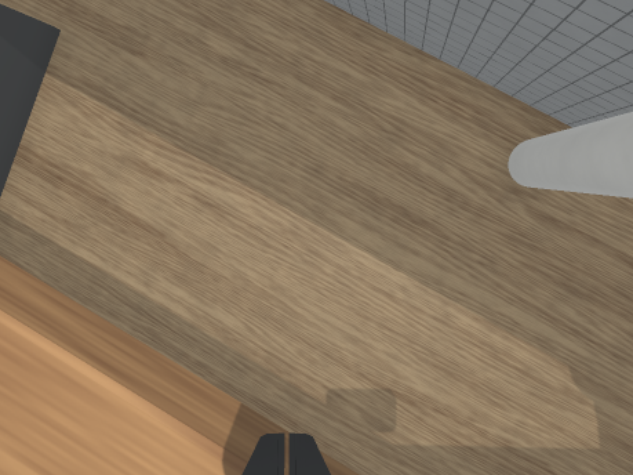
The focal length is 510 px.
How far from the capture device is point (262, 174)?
1.07 m

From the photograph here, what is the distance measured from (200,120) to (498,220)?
0.64 meters

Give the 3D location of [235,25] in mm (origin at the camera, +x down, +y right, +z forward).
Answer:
(-426, -165, 1042)

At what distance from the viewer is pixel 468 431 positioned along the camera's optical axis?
106.4 cm

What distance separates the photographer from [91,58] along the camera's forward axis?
1100mm

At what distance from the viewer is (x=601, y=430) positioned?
40.17 inches

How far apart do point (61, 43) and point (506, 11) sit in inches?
36.76

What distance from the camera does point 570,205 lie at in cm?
98.1

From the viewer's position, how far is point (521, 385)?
1.03 meters

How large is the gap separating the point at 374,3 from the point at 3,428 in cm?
85.7

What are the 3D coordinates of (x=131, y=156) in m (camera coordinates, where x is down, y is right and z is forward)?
(-0.177, -0.407, 1.112)

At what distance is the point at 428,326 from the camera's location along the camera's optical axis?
3.451 ft

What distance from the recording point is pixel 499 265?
101.5 cm

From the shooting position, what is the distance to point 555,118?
965 mm

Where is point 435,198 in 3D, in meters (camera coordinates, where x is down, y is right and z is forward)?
(-0.077, 0.233, 1.019)
